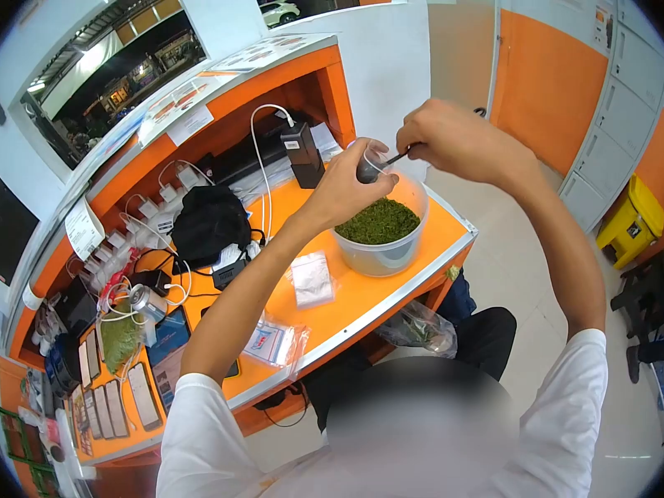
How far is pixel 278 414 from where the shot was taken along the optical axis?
37.53 inches

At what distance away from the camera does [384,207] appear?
1.616 feet

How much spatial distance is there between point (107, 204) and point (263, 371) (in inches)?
18.70

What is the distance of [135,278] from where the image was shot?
1.685ft

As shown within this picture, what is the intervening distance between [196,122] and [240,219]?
23.7 centimetres

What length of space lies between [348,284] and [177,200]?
558 mm

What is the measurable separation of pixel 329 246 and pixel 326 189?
20.6cm

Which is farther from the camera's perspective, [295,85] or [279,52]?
[295,85]

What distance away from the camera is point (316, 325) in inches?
17.40

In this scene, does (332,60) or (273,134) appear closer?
(332,60)

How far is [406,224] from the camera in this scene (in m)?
0.460

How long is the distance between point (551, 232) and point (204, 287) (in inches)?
25.50

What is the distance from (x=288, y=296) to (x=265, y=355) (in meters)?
0.121

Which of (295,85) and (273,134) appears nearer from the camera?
(273,134)

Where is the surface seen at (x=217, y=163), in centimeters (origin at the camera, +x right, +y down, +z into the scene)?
(-58.8, -43.9, 115.7)

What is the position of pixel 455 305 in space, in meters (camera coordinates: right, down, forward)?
(0.477, 0.217, 0.882)

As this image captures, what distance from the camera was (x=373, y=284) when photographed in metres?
0.465

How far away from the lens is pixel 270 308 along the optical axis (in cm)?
47.0

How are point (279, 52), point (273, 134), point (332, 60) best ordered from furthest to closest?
point (273, 134) > point (332, 60) > point (279, 52)

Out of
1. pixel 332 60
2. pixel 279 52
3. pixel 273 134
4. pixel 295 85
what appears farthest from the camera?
pixel 295 85

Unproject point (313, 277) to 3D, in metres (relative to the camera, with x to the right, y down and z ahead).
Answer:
(-0.036, 0.054, 0.485)

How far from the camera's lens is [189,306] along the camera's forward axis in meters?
0.515

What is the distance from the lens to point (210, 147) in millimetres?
693
